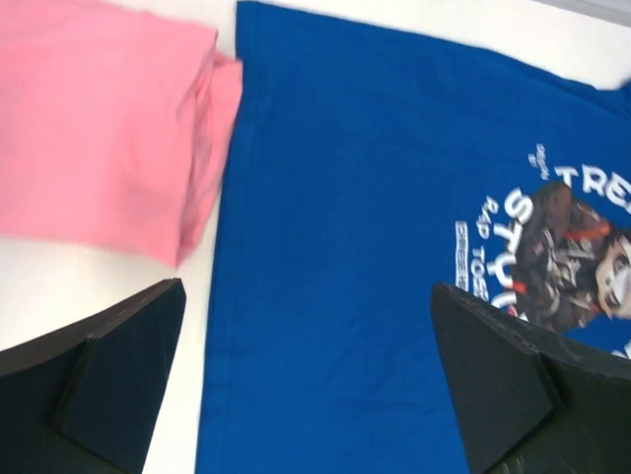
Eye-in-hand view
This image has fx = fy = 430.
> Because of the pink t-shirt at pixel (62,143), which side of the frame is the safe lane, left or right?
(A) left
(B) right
B
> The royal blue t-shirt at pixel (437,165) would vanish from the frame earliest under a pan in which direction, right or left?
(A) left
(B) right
A
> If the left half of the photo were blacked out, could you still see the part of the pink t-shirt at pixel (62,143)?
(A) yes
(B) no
B
